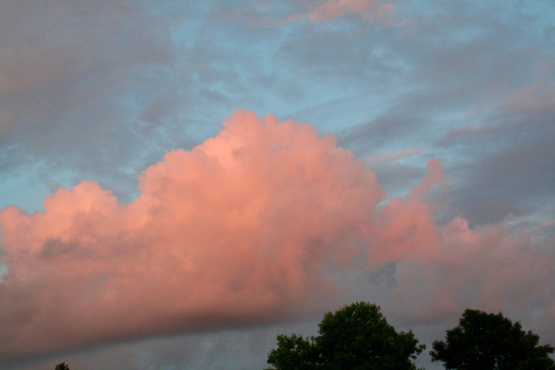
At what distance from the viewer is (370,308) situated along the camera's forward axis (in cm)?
6662

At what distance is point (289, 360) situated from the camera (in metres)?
63.8

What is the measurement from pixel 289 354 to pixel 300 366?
210cm

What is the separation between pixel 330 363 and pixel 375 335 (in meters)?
6.12

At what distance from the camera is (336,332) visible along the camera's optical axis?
64125 mm

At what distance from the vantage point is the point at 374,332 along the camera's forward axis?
6303 centimetres

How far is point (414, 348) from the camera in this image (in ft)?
209

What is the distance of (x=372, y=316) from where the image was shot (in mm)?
65812

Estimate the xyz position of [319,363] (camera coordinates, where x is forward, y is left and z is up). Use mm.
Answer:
(64438, -4818, -20537)

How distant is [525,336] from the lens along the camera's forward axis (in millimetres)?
79438

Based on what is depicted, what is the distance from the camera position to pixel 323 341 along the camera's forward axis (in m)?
64.3

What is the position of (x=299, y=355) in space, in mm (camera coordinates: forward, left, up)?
(64188, -2499, -19617)

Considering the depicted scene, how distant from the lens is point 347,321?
212ft

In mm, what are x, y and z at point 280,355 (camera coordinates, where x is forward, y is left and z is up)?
(64312, -332, -19611)
